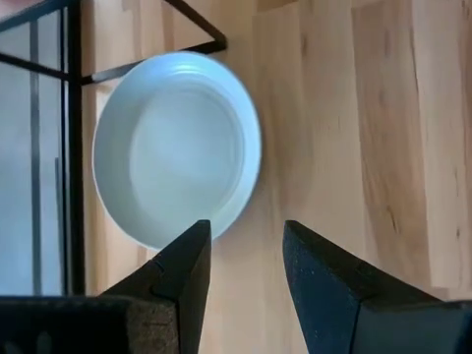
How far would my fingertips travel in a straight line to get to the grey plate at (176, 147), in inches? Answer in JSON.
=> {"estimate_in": 9}
